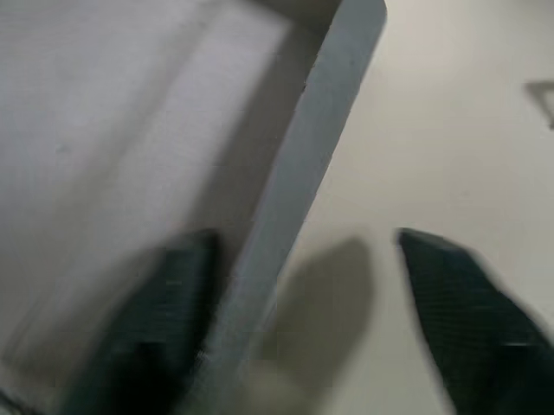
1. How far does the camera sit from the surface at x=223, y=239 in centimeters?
10.4 cm.
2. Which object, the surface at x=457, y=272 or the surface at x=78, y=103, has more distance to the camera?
The surface at x=78, y=103.
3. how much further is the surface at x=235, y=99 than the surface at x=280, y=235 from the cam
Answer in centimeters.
3.5 cm.
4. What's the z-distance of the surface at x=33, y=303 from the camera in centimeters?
9.4 cm.
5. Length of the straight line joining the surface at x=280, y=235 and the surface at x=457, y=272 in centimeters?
4.4 cm.
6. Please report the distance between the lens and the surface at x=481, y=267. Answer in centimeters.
7.4 cm.
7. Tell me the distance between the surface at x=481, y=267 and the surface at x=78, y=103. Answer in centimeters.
13.4 cm.
